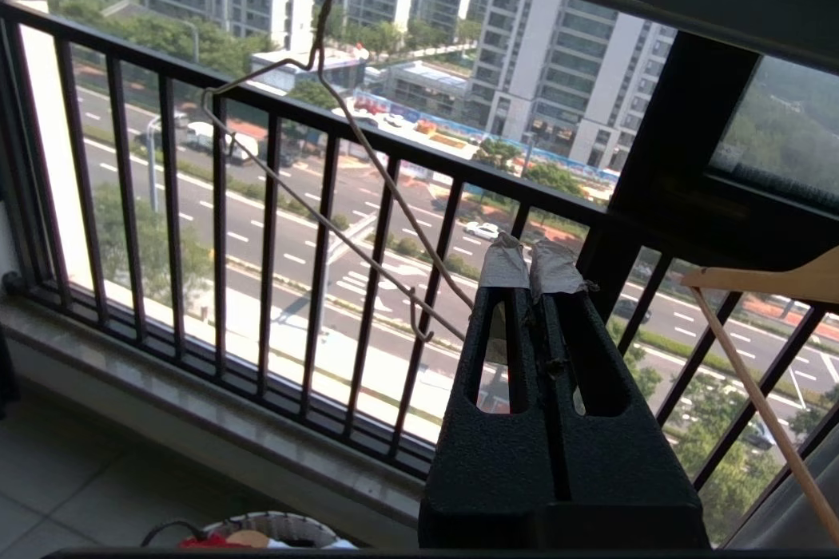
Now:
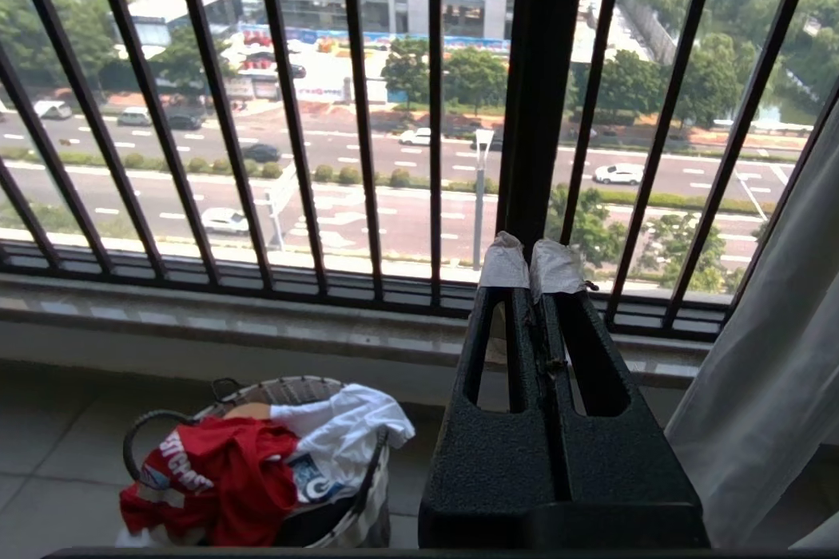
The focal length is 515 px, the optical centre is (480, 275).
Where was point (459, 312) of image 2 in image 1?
hidden
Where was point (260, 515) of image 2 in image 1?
out of view
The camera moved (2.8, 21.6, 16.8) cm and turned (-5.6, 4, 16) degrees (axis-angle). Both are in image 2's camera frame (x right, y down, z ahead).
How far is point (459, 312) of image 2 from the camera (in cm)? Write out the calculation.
In image 1: hidden, so can't triangulate
Depth: about 115.3 cm
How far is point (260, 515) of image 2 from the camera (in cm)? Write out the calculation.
In image 1: out of view, so can't triangulate
Depth: about 70.7 cm
